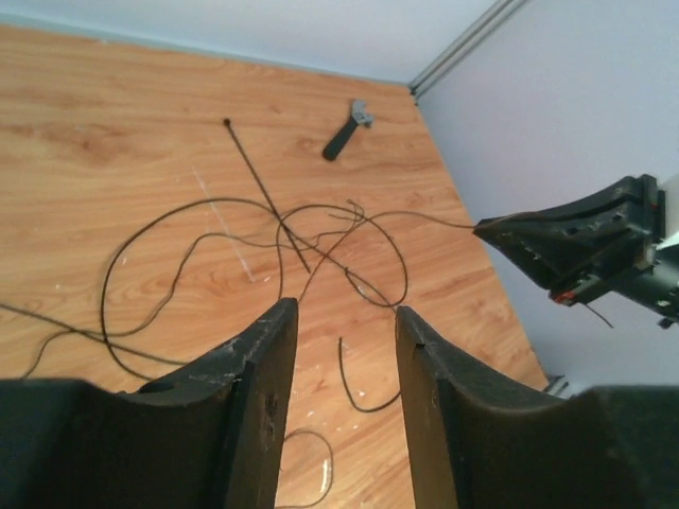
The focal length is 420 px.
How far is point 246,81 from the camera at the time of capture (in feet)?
2.102

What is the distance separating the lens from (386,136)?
814 mm

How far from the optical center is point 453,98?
945mm

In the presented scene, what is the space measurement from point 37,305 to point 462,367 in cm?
41.9

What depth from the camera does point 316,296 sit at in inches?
22.27

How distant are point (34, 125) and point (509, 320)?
81.3cm

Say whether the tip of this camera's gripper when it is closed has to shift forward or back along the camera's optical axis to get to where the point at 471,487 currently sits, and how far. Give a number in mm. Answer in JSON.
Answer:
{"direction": "back", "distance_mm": 88}

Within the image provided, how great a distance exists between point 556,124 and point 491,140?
134 mm

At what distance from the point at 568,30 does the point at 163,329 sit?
84.8 cm

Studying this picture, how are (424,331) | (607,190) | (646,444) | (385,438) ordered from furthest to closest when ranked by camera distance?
(385,438) → (607,190) → (424,331) → (646,444)

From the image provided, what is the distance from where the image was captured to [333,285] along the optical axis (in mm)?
592

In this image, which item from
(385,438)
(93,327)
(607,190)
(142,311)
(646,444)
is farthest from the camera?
(385,438)

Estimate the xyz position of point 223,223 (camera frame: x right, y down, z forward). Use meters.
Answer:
(-0.154, -0.044, 0.522)

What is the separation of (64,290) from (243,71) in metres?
0.424

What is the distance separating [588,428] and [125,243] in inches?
18.95

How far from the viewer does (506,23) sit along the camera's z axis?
832mm

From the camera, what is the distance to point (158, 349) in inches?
16.56

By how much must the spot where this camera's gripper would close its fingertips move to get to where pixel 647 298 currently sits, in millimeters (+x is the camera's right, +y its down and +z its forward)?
(229, 12, 160)

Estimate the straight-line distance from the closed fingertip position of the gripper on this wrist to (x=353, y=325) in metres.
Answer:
0.443

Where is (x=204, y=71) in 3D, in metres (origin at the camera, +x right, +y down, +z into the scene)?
(-0.205, -0.270, 0.595)

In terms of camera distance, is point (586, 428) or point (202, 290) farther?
point (202, 290)

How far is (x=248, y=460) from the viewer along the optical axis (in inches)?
3.04

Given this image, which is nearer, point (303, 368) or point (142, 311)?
point (142, 311)

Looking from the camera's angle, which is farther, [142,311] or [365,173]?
[365,173]

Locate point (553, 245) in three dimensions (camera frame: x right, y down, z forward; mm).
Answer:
(166, -10, 329)

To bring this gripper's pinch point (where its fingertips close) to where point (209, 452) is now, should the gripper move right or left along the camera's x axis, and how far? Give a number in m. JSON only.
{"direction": "left", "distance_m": 0.018}

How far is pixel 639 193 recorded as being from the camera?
0.962 ft
